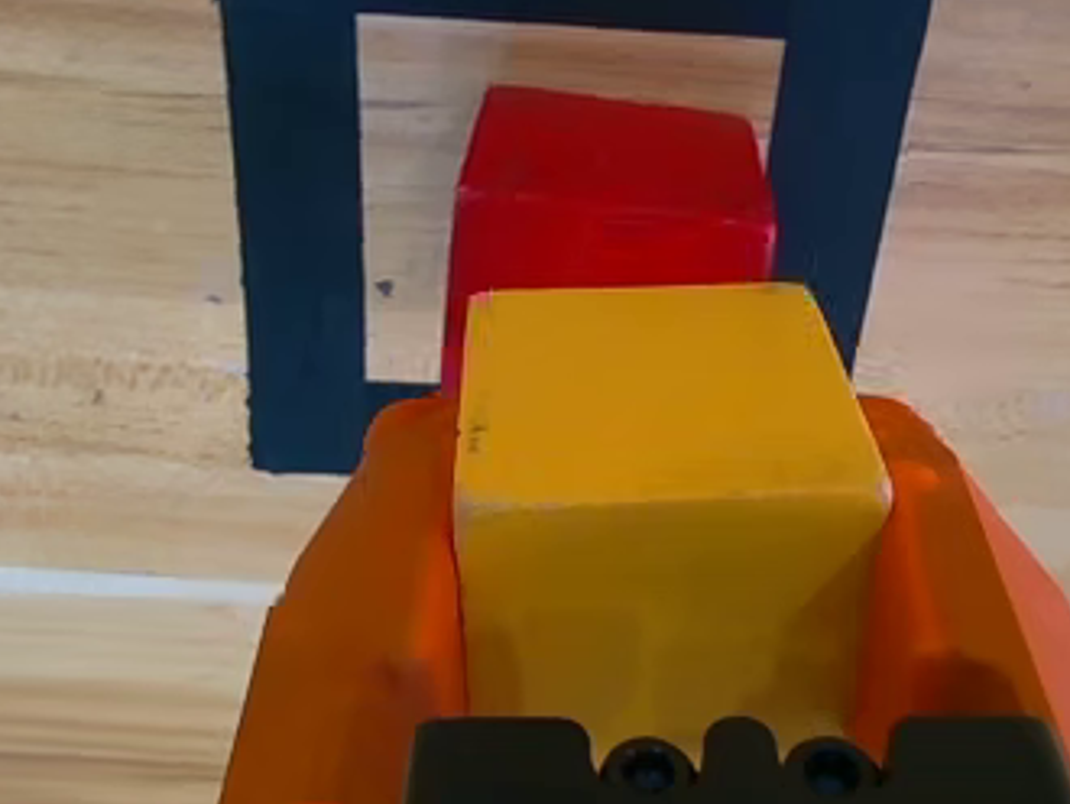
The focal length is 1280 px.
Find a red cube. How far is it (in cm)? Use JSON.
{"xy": [607, 192], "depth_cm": 15.5}
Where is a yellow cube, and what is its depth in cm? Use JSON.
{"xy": [659, 481], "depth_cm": 11.6}
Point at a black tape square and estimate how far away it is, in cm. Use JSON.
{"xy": [293, 153], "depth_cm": 19.5}
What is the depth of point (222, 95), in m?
0.19
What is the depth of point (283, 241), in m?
0.20
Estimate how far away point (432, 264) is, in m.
0.20
